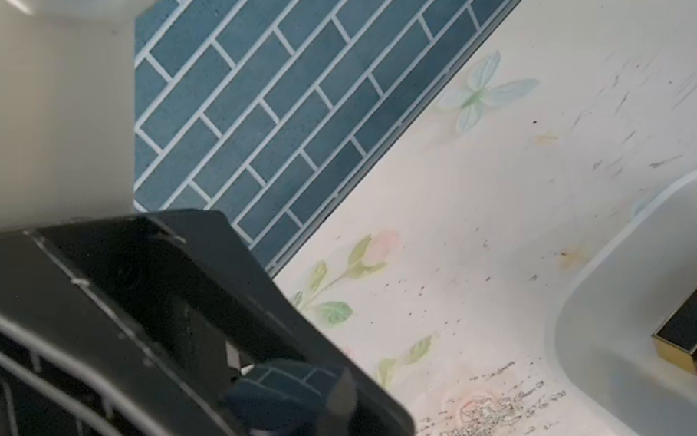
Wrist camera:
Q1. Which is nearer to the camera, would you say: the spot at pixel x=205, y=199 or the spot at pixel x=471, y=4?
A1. the spot at pixel x=205, y=199

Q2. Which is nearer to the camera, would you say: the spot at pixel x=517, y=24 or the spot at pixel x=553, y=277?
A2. the spot at pixel x=553, y=277

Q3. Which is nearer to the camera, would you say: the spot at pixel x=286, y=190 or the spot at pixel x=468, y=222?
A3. the spot at pixel x=468, y=222

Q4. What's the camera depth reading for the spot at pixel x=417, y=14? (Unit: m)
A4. about 0.720 m

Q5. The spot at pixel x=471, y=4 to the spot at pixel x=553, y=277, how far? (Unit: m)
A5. about 0.451 m

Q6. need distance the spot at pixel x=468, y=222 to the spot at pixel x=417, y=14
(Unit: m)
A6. about 0.327 m

